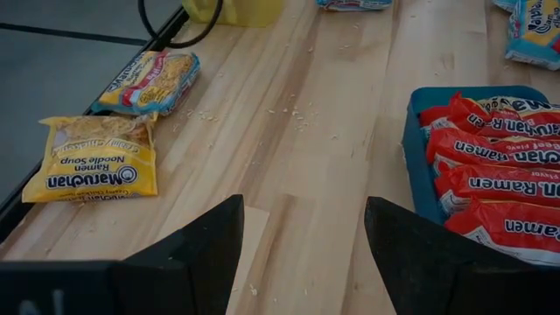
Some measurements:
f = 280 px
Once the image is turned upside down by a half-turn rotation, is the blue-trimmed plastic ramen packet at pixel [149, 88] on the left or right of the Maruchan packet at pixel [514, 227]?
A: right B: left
A

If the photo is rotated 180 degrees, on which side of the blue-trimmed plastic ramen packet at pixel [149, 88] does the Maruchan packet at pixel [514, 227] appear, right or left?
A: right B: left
B

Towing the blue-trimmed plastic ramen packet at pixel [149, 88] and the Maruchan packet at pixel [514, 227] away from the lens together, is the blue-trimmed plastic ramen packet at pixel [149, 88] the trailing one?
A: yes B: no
B

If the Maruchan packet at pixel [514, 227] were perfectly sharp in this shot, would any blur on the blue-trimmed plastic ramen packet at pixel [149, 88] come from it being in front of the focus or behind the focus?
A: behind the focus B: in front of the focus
A

